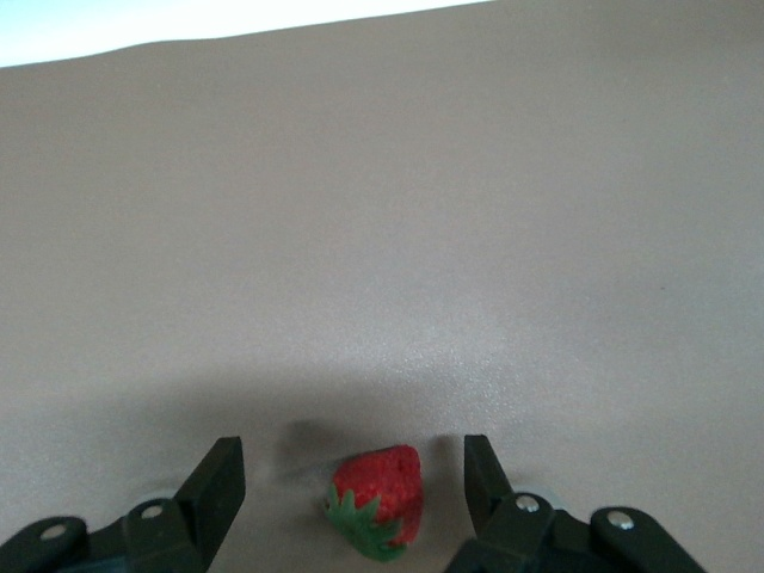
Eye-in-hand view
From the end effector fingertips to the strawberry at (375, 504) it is 0.9 inches.
